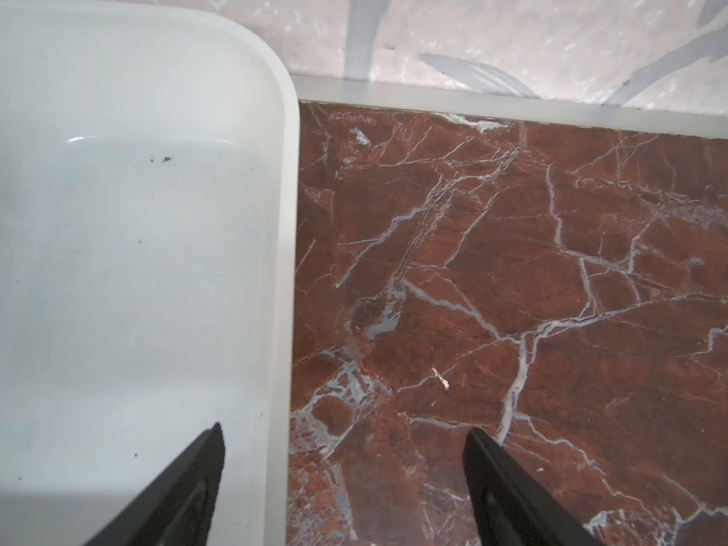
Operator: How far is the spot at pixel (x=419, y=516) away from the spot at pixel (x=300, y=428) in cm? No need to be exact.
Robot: about 7 centimetres
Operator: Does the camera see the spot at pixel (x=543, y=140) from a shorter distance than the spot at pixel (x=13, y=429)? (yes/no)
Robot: no
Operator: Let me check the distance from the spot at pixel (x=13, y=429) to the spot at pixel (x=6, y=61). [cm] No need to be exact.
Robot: about 16 centimetres
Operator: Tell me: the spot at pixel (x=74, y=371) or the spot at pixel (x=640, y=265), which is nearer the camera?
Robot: the spot at pixel (x=74, y=371)
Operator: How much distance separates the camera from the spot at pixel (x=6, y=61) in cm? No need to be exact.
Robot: about 12 centimetres
